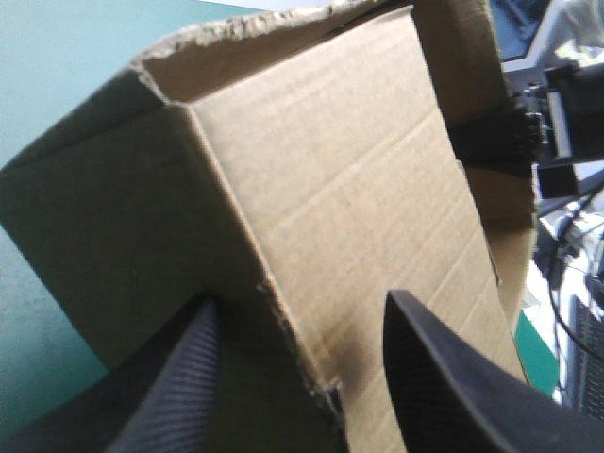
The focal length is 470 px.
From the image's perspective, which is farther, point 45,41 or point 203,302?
point 45,41

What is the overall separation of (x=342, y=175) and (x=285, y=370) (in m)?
0.055

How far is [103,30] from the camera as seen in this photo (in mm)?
550

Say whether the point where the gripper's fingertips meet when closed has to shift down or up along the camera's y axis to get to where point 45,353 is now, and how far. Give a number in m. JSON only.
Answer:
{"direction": "down", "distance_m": 0.079}

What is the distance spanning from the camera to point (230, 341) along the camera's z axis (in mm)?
119

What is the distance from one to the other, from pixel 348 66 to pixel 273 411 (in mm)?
101

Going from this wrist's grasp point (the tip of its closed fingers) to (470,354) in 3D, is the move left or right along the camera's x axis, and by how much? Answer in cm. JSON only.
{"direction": "right", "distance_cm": 3.0}

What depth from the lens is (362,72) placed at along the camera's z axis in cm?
14.9

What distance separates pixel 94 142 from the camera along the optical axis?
0.111 metres

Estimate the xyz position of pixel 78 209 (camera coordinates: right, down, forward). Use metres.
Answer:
(-0.060, 0.002, 0.129)

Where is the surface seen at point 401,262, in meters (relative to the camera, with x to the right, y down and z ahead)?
(0.034, 0.020, 0.153)

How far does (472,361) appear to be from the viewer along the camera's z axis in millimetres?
83

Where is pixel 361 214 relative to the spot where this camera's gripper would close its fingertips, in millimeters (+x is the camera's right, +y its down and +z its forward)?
(17, -28, 18)

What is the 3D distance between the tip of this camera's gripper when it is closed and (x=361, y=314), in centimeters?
1.9

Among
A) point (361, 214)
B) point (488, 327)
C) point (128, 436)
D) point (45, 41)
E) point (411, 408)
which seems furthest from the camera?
point (45, 41)

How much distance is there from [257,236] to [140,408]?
0.141ft

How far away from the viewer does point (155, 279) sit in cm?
12.5

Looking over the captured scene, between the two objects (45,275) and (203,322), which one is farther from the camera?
(45,275)

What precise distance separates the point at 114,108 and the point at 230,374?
75 millimetres

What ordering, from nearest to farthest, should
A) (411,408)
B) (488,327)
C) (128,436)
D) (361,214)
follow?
(128,436)
(411,408)
(361,214)
(488,327)

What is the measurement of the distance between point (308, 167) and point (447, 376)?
0.202 feet

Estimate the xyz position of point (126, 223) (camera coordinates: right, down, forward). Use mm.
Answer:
(-44, 5, 119)

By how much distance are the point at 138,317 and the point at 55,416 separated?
0.245 feet

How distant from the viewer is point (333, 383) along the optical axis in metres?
0.116

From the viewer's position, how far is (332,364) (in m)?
0.117

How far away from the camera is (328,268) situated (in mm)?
122

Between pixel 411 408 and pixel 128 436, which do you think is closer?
pixel 128 436
